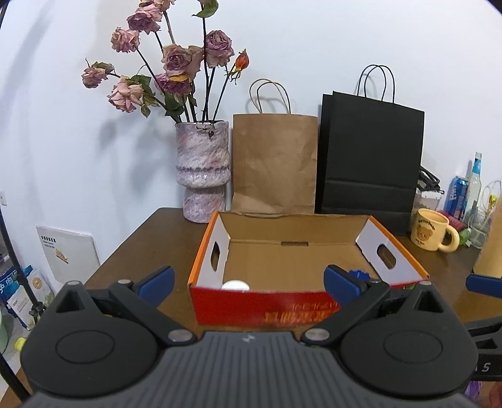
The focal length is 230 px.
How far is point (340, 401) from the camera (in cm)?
3.4
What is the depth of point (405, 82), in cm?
48.1
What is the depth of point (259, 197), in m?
0.57
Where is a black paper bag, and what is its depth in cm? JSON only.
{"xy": [370, 141], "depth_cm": 46.2}
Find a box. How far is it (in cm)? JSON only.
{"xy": [281, 255], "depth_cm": 44.3}
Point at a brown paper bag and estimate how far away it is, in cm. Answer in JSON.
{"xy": [274, 146], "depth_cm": 53.5}
